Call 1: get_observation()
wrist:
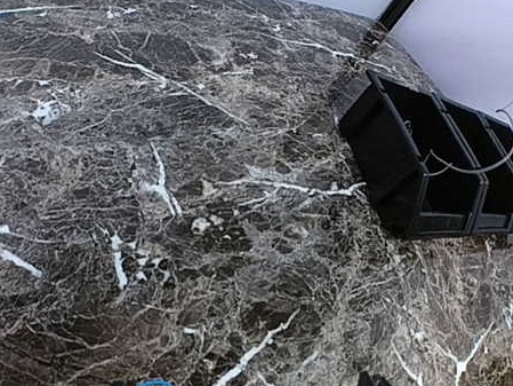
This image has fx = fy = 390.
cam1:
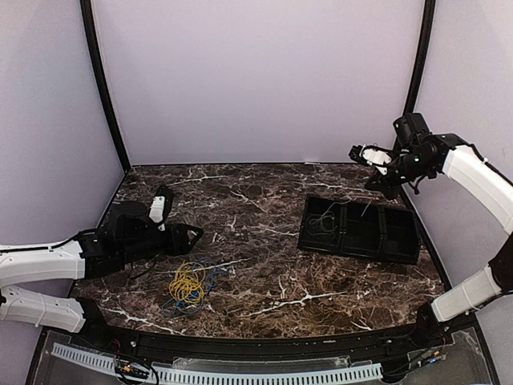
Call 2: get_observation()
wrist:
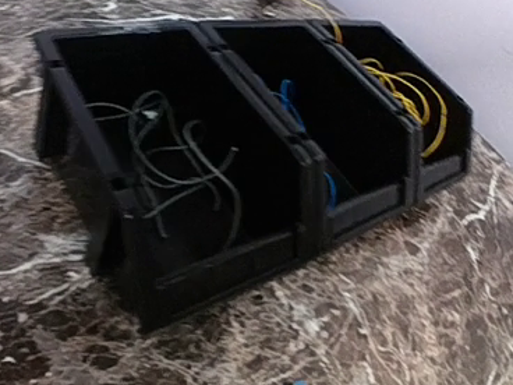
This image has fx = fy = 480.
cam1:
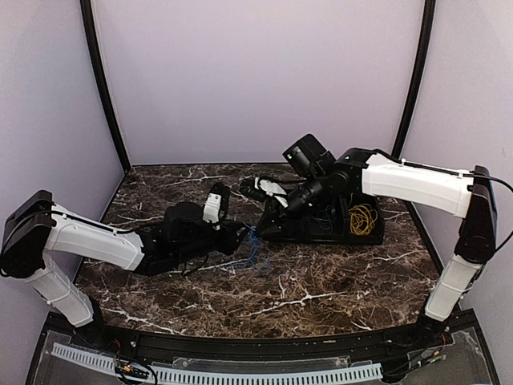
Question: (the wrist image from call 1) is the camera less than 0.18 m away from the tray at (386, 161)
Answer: No

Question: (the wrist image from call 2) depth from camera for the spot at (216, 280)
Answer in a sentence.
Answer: It's roughly 0.245 m from the lens.

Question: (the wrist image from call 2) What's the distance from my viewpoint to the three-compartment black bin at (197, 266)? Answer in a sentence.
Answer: The three-compartment black bin at (197, 266) sits about 0.239 m away.

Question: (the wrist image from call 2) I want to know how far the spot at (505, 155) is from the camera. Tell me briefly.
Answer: About 0.637 m.

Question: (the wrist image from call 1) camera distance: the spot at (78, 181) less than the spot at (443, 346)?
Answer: Yes

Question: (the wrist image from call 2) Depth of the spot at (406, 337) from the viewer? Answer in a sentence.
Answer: It's about 0.320 m away.

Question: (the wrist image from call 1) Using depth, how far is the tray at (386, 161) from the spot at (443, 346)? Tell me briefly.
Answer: 0.193 m or so.

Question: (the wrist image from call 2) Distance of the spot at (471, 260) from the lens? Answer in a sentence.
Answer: I'd estimate 0.407 m.

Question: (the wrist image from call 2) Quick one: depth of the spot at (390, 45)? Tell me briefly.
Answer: Roughly 0.462 m from the viewpoint.

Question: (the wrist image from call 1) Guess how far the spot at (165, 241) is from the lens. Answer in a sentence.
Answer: The camera is 0.274 m from the spot at (165, 241).

